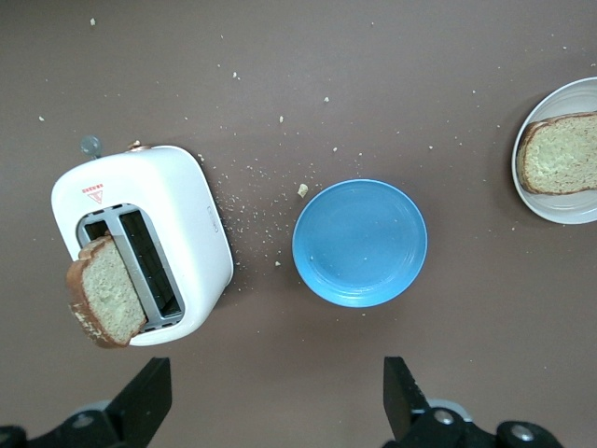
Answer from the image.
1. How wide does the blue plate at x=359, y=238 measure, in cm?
20 cm
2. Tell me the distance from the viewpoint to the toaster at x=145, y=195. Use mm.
378 mm
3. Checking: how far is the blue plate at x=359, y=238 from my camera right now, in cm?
55 cm
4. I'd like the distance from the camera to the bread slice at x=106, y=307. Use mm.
359 mm
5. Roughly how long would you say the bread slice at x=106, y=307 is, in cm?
11 cm
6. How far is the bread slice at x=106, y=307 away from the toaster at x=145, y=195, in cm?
12 cm
